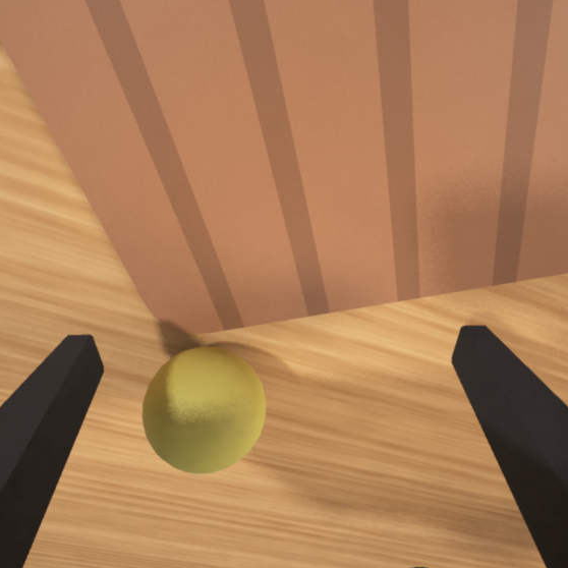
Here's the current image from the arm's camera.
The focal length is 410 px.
Question: Which has the larger distance to the camera, the ball at 204,410 or the surface at 338,433?
Answer: the surface at 338,433

Question: What depth does the camera see the surface at 431,52 at?
Answer: 3.6 inches

Question: Could you figure out which of the surface at 357,434 and the surface at 353,65 is farther away?
Answer: the surface at 357,434

